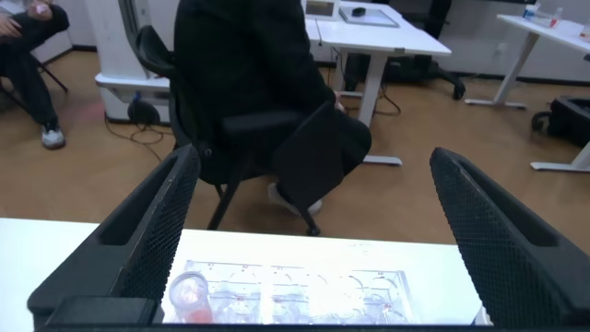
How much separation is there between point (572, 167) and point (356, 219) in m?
1.52

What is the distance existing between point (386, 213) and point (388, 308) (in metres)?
1.19

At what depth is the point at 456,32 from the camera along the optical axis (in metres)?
2.86

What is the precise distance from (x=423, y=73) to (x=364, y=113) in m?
1.52

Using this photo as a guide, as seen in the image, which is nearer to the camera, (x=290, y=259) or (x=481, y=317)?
(x=481, y=317)

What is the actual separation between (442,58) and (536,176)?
5.456 ft

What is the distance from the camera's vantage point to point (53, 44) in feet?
8.94

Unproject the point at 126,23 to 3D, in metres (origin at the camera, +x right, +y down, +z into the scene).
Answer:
(-0.917, -0.805, 1.637)

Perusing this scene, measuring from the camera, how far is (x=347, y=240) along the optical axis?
0.44 metres

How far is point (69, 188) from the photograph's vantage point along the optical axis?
1470 millimetres

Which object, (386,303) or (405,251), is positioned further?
(405,251)

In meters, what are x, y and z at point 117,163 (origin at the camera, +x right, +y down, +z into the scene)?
(-0.971, -0.031, 1.648)

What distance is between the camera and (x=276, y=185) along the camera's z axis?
138.5 centimetres

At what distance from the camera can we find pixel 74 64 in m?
2.68

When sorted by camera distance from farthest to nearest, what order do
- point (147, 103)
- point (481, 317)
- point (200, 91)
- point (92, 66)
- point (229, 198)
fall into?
1. point (92, 66)
2. point (147, 103)
3. point (229, 198)
4. point (200, 91)
5. point (481, 317)

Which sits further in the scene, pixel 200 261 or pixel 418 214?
pixel 418 214

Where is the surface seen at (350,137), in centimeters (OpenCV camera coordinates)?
(19.6, -10.6, 101.4)

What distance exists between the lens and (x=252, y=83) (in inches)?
31.23

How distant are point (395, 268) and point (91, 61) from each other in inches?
129.20

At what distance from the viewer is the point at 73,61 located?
2712mm

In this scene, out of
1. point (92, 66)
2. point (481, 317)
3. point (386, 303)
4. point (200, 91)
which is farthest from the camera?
point (92, 66)

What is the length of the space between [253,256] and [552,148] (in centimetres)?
255.7

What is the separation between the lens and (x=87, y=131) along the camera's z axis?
1865 millimetres
